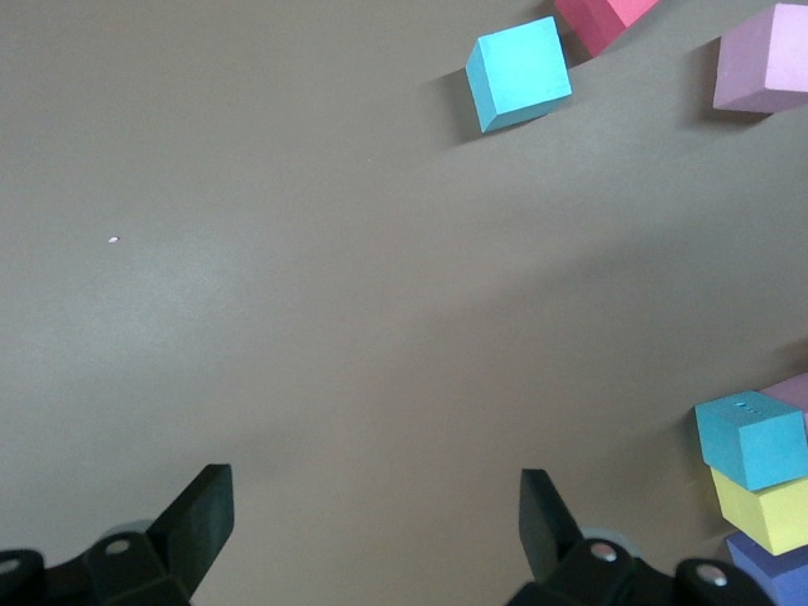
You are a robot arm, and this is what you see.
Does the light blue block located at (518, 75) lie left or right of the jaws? Right.
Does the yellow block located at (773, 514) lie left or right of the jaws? Right.
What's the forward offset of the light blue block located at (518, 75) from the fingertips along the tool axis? 22.9 centimetres.
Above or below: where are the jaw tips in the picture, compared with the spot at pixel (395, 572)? Above.
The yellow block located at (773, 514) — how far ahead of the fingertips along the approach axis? 25.0 centimetres.
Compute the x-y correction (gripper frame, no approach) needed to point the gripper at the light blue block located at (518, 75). Right: 9.4 centimetres, then up: 22.2 centimetres.
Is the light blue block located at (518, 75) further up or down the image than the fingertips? Up.
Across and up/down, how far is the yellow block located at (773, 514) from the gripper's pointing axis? Right: 32.9 centimetres, then down: 14.0 centimetres.
